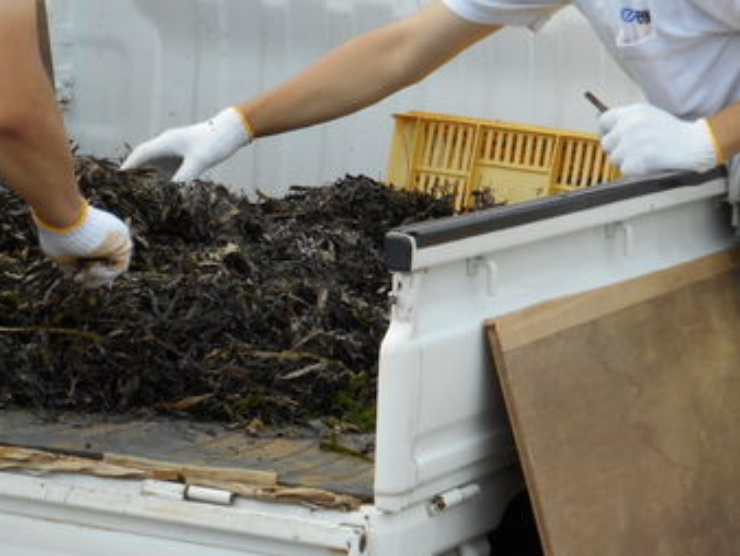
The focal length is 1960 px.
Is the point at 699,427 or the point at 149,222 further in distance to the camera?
the point at 149,222

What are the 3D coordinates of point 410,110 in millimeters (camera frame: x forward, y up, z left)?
(4879, 417, -101)

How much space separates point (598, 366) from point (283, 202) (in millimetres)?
1720

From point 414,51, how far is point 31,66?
1.39 metres

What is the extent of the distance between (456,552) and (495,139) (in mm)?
1868

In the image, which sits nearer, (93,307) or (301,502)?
(301,502)

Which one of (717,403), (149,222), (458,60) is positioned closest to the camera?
(717,403)

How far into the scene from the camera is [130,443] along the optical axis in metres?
3.08

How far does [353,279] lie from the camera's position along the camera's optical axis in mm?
3984

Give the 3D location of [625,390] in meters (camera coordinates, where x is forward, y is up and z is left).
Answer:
(3.04, -0.17, -0.39)

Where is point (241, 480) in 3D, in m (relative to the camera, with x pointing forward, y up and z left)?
(2.81, -0.29, 0.18)

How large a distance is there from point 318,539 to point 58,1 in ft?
9.31

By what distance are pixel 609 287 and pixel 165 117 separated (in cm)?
226

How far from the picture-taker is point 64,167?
3.07 metres

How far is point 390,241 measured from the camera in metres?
2.64

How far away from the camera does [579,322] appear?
2987mm

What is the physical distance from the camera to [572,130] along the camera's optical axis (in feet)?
15.5

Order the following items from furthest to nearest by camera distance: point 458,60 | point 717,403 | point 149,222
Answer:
point 458,60 > point 149,222 > point 717,403

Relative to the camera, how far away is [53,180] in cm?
306

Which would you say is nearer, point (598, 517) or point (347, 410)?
point (598, 517)

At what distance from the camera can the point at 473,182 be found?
4.63 meters

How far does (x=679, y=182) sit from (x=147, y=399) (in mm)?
980

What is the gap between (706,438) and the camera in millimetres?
3225
